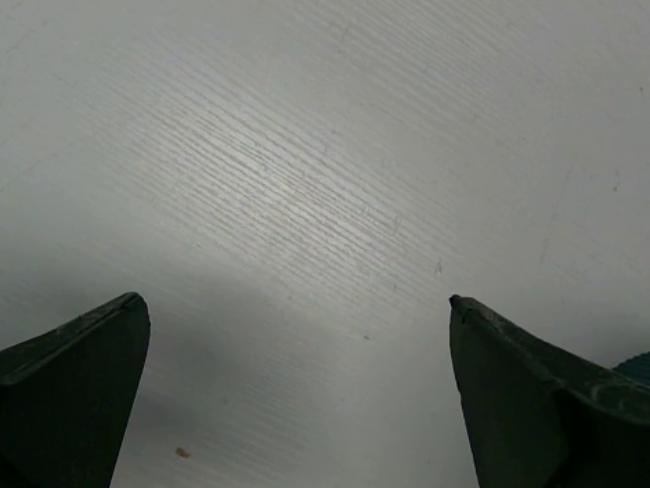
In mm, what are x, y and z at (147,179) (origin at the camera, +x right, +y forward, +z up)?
(-78, 238, 29)

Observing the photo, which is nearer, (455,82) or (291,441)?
(291,441)

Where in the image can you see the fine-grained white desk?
[298, 119]

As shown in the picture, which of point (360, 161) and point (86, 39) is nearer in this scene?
point (86, 39)

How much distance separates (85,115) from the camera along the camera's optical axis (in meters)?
0.230

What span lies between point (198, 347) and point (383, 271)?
0.096 metres

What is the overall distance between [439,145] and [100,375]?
209 mm

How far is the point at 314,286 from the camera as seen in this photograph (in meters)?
0.260

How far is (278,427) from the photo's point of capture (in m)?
0.257

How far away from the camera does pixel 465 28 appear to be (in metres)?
0.280

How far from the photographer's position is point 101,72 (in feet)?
0.759

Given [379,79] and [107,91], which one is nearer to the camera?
[107,91]

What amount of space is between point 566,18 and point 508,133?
0.244 feet

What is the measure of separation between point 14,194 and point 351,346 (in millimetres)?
165

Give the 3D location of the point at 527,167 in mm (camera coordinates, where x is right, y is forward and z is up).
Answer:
(109, 293, 41)

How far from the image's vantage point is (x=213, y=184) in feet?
0.807

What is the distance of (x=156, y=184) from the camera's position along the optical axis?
239mm

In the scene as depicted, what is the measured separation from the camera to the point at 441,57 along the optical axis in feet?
0.909
